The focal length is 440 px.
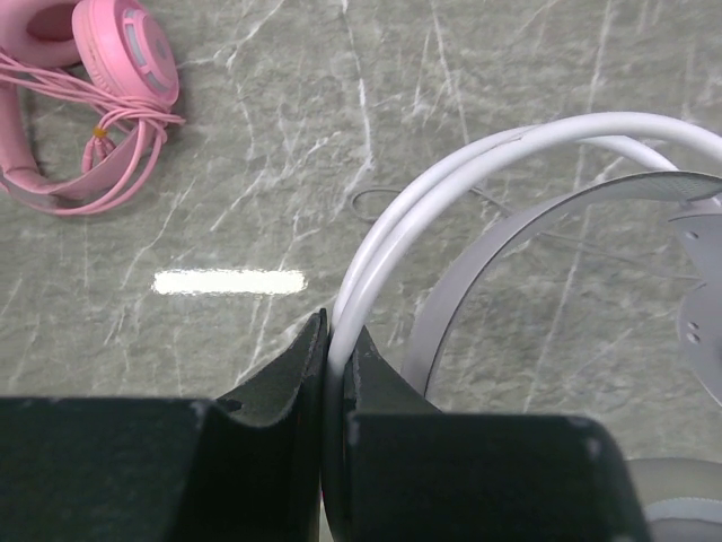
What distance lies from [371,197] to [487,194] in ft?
0.420

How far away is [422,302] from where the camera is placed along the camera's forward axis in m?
0.461

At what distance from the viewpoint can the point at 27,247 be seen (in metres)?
0.427

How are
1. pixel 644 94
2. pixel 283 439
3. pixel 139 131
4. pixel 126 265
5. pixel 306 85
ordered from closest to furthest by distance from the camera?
pixel 283 439, pixel 139 131, pixel 126 265, pixel 306 85, pixel 644 94

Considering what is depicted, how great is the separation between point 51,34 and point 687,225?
512 millimetres

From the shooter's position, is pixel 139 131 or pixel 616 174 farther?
pixel 616 174

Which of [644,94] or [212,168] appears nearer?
[212,168]

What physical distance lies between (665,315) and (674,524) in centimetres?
40.7

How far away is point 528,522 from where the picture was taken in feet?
0.099

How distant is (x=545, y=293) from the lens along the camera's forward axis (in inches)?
18.70

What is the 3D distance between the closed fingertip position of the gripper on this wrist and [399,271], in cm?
31.7

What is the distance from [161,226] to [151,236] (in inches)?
0.56

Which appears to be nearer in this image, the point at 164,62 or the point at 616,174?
the point at 164,62

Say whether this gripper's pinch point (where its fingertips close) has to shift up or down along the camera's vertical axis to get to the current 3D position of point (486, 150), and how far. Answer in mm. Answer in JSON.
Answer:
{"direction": "up", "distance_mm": 55}

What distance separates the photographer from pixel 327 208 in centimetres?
46.1

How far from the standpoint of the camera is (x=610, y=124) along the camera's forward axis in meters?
0.122

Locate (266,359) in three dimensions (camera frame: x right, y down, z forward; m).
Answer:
(-0.092, 0.085, 0.439)

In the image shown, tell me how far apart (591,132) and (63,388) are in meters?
0.479

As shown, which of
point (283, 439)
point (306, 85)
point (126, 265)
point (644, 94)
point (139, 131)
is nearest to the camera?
point (283, 439)

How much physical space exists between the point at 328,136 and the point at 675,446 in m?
0.500

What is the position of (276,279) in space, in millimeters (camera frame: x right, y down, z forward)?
(-84, 6, 448)

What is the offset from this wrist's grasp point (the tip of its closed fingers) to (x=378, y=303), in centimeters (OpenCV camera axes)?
(2.5, 1.2, 30.6)

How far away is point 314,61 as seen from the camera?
0.478m

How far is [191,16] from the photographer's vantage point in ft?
1.542

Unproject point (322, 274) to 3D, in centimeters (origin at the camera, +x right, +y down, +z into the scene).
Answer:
(-3.8, 0.1, 45.3)

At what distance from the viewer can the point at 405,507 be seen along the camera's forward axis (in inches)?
1.17

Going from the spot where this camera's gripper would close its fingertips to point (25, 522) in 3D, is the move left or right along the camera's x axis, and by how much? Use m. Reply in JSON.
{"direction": "left", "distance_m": 0.016}
